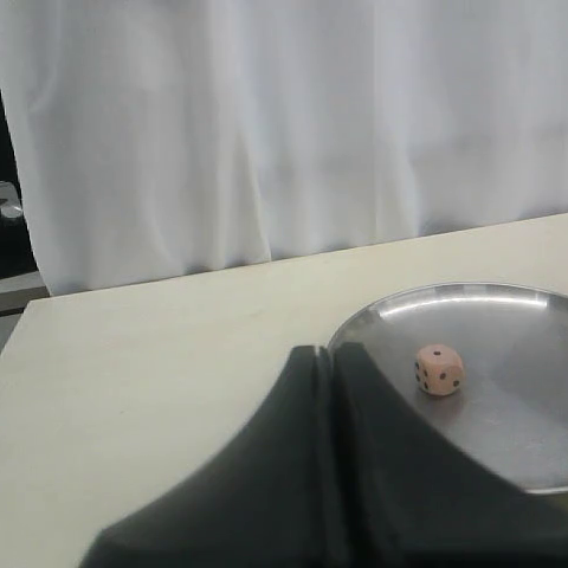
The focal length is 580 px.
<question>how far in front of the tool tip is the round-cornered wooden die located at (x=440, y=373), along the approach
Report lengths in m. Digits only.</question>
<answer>0.268</answer>
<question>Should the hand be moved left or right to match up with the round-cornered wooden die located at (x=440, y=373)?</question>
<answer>right</answer>
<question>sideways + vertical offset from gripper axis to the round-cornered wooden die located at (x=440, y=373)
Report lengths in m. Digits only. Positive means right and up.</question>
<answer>0.081, -0.157</answer>
